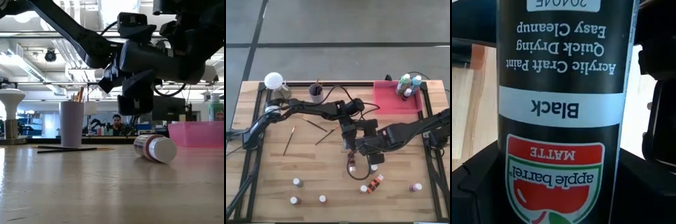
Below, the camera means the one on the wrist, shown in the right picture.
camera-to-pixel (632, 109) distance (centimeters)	31.8
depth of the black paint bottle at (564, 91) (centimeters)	6.0
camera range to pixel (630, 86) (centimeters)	31.4
